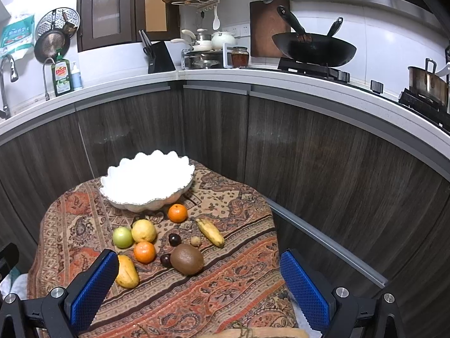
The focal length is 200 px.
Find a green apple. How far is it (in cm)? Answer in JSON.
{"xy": [123, 237], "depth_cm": 40.4}
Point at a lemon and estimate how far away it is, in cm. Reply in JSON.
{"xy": [144, 230], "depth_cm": 40.2}
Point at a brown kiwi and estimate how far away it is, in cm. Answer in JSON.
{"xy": [187, 259], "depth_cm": 34.4}
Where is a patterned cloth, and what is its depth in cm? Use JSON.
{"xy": [228, 286], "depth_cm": 33.0}
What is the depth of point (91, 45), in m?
0.83
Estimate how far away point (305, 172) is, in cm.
46.1
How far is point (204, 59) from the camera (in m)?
1.07
